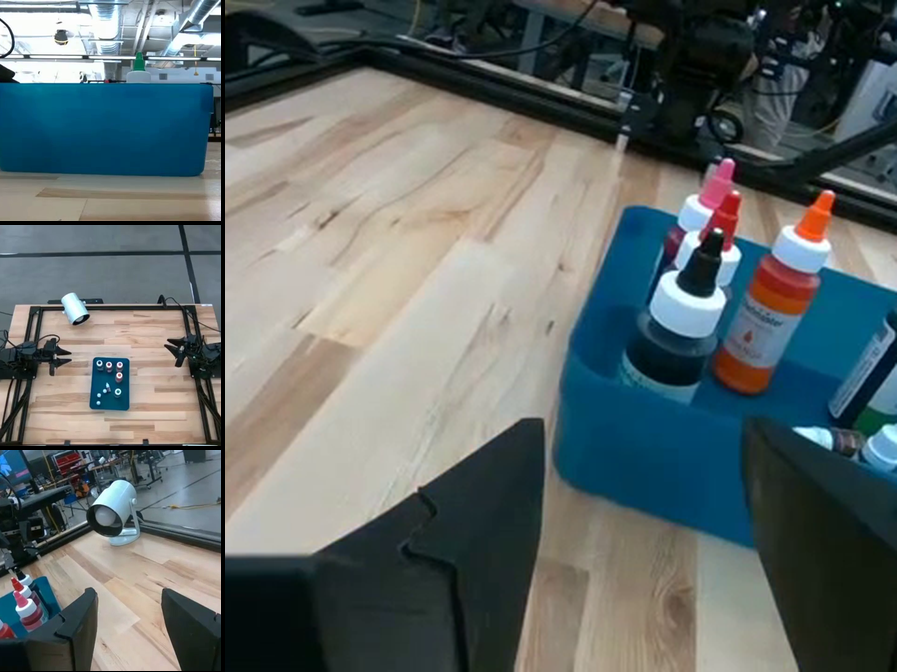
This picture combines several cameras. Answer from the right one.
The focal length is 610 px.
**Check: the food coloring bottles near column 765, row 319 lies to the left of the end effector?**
no

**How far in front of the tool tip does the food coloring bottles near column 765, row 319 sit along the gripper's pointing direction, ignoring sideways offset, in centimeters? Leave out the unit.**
21.7

